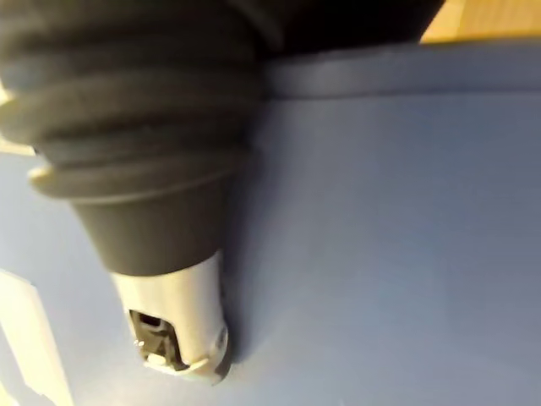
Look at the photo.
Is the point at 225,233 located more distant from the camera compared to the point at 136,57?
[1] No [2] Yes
[2]
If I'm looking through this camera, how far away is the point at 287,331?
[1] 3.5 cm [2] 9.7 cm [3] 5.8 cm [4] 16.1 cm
[2]
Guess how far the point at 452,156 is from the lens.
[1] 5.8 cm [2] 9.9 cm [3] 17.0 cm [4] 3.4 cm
[1]
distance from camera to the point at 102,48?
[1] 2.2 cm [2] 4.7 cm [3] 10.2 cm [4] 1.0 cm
[2]
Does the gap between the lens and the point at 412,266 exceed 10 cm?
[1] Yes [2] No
[2]
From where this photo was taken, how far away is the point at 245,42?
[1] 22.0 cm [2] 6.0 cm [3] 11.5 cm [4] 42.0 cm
[2]
